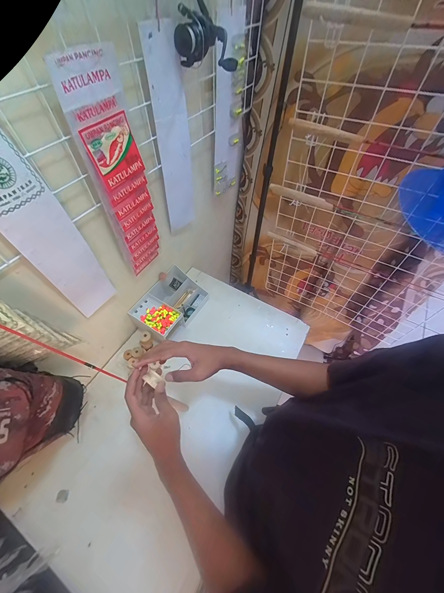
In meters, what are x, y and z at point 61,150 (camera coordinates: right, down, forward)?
(-0.261, -0.237, 0.378)

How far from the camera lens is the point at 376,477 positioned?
0.700 feet

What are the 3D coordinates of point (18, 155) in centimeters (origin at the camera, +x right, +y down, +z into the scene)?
(-27.6, -19.0, 31.4)

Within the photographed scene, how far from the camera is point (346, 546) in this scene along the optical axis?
198 millimetres

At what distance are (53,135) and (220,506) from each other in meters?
0.788

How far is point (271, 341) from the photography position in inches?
30.99

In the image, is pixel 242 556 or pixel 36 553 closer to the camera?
pixel 242 556

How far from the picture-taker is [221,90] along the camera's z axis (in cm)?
58.0

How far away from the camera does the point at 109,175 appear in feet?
1.387

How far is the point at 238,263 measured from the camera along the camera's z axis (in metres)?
1.310

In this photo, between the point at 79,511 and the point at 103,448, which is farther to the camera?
the point at 103,448

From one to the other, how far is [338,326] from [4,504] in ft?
4.377

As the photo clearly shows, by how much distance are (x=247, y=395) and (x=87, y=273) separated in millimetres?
514

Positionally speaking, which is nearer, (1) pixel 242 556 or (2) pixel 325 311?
(1) pixel 242 556

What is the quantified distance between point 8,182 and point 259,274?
3.508 feet

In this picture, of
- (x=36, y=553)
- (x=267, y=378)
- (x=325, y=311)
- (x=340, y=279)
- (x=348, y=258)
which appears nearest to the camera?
(x=267, y=378)

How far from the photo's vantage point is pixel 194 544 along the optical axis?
0.306 meters

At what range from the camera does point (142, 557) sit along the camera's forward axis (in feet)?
1.661

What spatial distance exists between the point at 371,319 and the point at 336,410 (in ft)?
2.618

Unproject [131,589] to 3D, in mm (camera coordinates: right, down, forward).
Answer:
(-183, 589, 467)

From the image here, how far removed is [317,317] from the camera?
121.4 centimetres

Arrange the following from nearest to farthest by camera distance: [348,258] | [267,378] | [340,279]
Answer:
[267,378] → [348,258] → [340,279]

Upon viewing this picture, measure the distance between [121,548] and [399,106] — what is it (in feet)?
3.919
